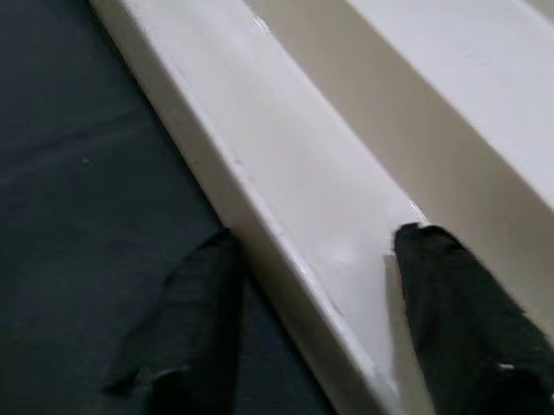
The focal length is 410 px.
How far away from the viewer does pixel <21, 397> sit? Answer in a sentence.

Seen from the camera, pixel <21, 397> lies at a depth of 88 mm.

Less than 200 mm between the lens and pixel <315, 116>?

Yes

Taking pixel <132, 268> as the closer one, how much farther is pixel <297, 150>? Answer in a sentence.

Seen from the camera, pixel <297, 150> lies further off than pixel <132, 268> by about 30 mm.

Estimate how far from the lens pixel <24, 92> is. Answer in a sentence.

The distance from the camera to pixel <24, 92> is 131 mm.

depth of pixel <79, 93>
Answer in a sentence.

From where the picture was taken, pixel <79, 93> is about 135 mm away.

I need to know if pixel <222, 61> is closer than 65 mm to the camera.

No

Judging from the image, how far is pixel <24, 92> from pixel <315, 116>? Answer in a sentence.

Pixel <24, 92> and pixel <315, 116> are 98 mm apart.

